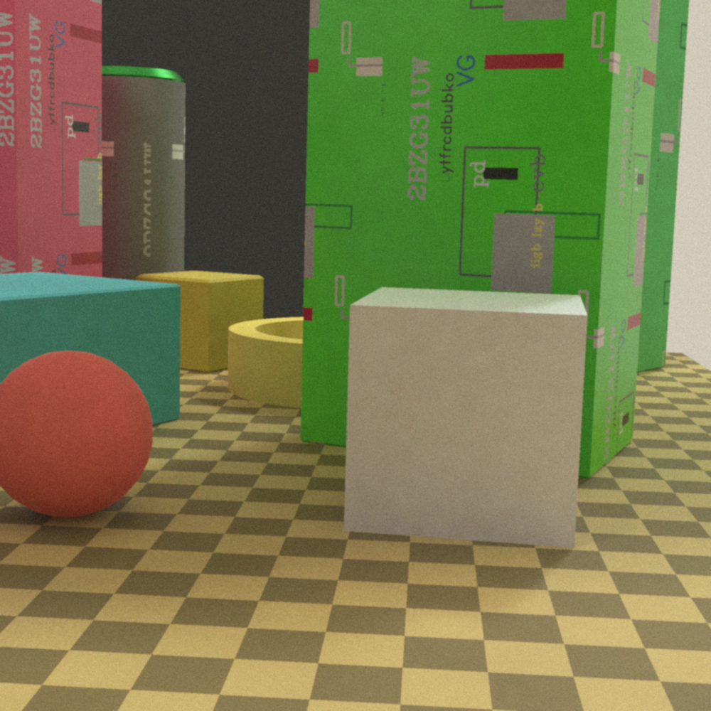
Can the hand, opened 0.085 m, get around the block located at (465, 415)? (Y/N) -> Y.
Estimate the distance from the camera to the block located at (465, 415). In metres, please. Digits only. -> 0.268
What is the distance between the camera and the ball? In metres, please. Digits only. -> 0.261
